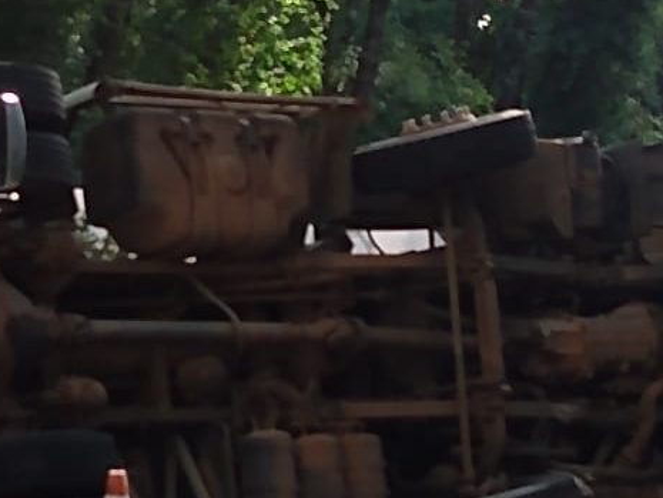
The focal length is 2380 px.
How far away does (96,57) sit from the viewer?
22.8 metres

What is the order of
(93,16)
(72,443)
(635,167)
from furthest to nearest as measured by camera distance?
(93,16) → (635,167) → (72,443)

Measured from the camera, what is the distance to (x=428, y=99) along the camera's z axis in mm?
32835

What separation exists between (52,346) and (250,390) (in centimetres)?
135

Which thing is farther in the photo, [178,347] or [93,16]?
[93,16]

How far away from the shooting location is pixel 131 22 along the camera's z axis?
24.0m

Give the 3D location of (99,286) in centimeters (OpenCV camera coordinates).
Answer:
(-123, 20, 1265)

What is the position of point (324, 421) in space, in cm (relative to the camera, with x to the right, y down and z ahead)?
(-4, 92, 1271)

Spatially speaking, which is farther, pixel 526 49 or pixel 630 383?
pixel 526 49

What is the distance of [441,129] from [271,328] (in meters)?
1.49

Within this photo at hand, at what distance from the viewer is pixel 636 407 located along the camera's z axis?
13.8 metres

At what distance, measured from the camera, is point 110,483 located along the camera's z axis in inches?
358

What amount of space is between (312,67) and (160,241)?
21.2 metres

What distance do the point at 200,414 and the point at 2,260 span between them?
143 centimetres

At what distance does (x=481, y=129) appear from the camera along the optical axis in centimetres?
1301

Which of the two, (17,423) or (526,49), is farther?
(526,49)

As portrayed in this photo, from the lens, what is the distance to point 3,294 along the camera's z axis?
1158 centimetres

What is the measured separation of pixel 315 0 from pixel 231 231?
20.0 meters

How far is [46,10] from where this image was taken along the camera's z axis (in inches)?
814

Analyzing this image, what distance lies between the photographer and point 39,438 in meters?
11.1

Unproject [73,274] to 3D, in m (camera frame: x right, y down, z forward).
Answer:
(-1.32, 0.13, 12.17)

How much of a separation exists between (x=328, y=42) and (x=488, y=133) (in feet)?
75.6

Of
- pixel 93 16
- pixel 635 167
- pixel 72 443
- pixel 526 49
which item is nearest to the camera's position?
pixel 72 443
